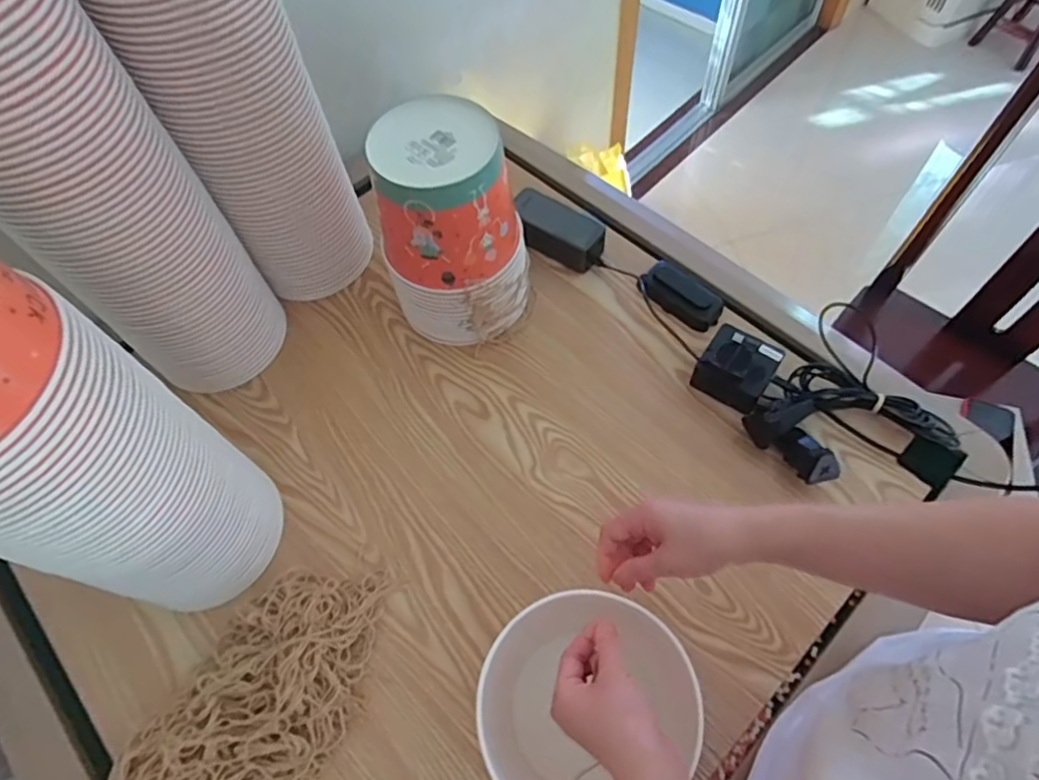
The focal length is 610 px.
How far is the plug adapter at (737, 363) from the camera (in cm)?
69.9
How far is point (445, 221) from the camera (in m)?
0.619
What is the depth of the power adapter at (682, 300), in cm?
77.2
